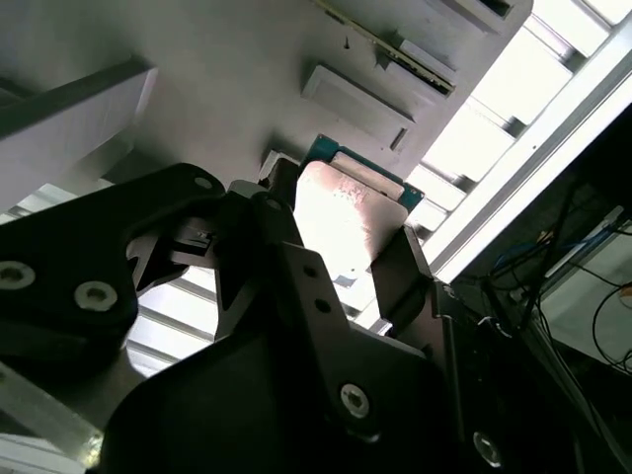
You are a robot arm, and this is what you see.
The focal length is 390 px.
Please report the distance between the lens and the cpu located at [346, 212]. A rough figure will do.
6 in

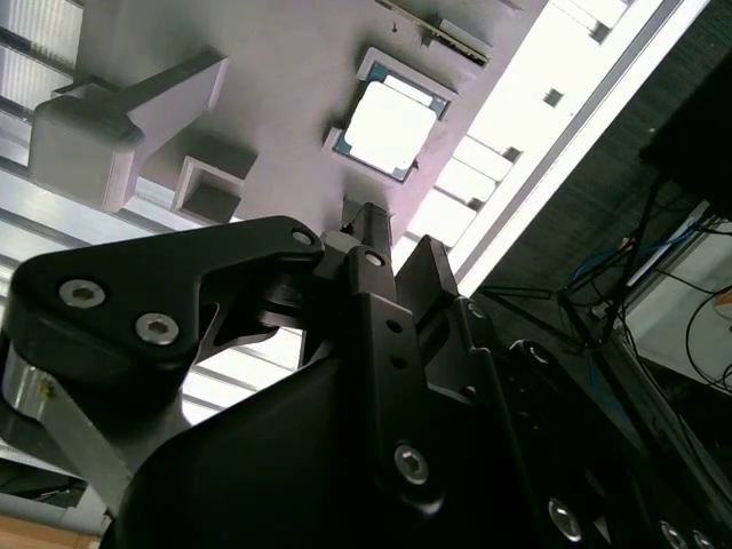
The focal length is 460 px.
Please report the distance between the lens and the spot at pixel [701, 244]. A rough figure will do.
44 in

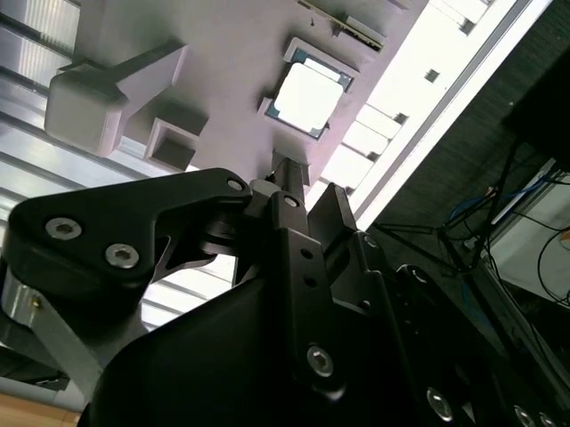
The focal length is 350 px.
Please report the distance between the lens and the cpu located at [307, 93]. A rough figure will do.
10 in

